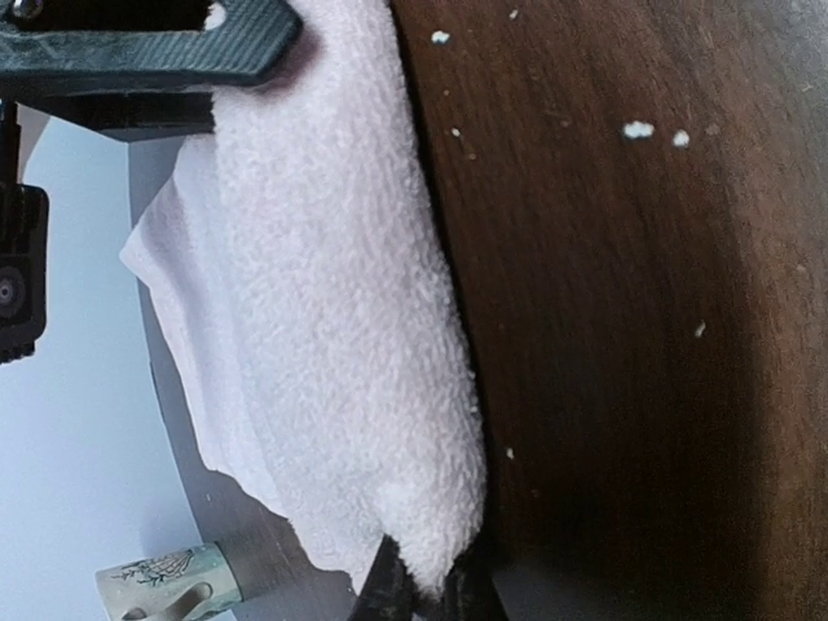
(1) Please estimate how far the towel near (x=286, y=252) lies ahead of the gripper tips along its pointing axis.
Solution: 10 millimeters.
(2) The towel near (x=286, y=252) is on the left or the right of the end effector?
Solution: Left.
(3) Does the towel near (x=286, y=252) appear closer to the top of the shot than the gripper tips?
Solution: Yes.
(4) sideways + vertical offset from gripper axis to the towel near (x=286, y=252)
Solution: Left: 26 millimeters; up: 67 millimeters.
